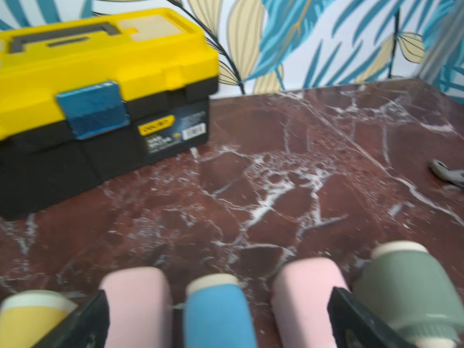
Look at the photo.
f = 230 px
the pink sharpener at (306, 280) lateral position vs fingertips:
Right by 8 cm
the white cap at (398, 245) lateral offset:
Right by 18 cm
tool tip to the white cap at (398, 245) along axis:
11 cm
